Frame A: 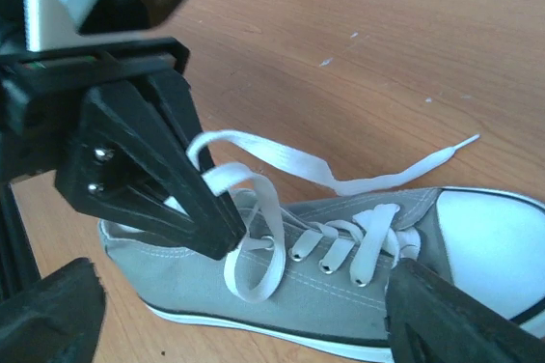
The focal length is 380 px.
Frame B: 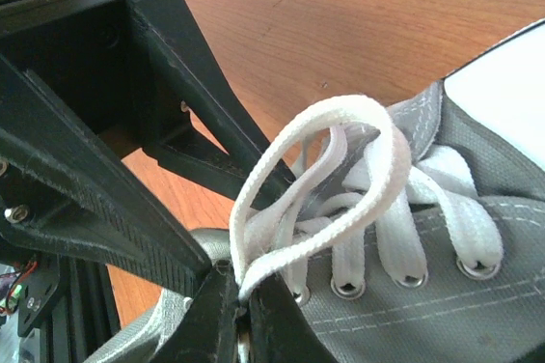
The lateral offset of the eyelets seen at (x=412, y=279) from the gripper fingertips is 4.8 centimetres right.
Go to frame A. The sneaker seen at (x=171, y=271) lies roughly 14.3 centimetres from the fingertips.
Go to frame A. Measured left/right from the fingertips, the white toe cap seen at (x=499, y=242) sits 11.8 centimetres right.
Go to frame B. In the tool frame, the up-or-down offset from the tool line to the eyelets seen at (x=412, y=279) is 0.8 centimetres down.
